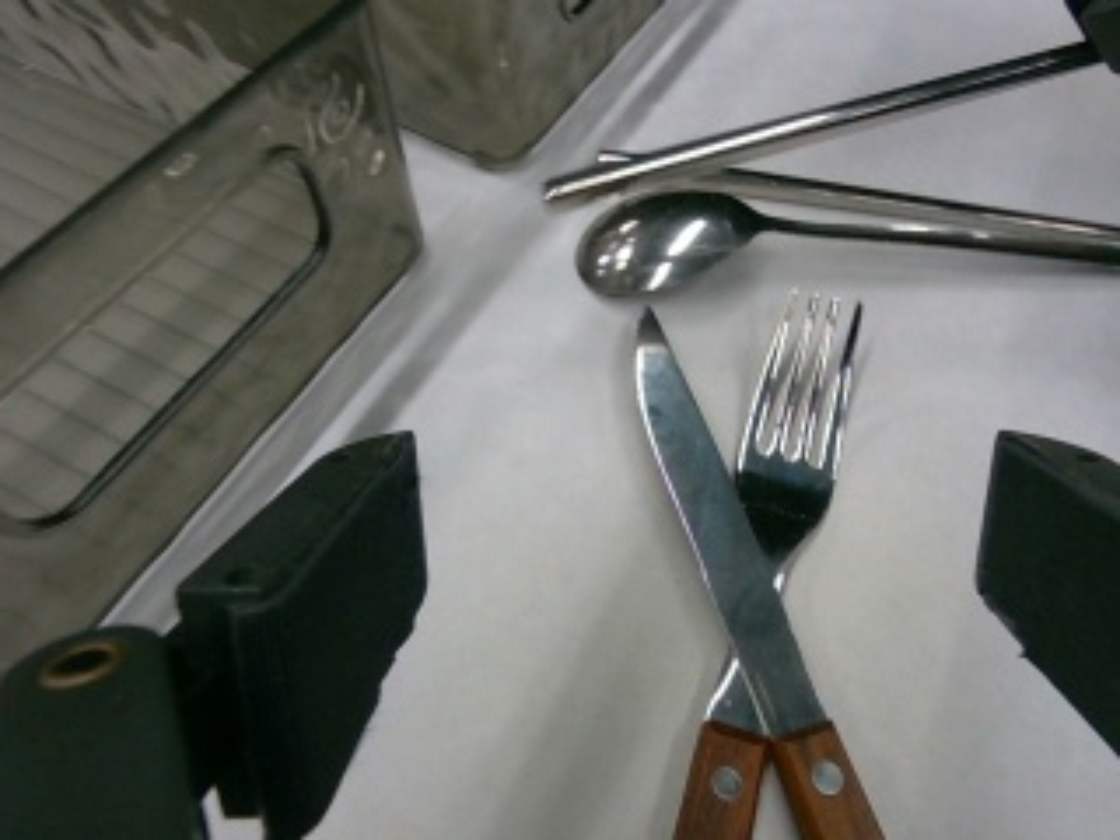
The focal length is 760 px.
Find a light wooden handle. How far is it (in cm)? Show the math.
Location: (719, 803)
Opposite edges: (687, 778), (759, 796)
Apparent span = √((759 − 687)² + (796 − 778)²) = 74 px
True span ≈ 1.4 cm
Depth = focal length × true span / apparent span = 760 × 1.4 / 74 = 14.4 cm
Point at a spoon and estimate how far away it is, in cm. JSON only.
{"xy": [666, 236], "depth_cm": 21.6}
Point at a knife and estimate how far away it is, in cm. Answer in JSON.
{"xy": [806, 747], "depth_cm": 14.5}
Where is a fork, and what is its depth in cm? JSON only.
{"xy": [799, 397], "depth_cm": 19.7}
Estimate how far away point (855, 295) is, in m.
0.22
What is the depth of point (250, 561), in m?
0.07
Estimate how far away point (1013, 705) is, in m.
0.16
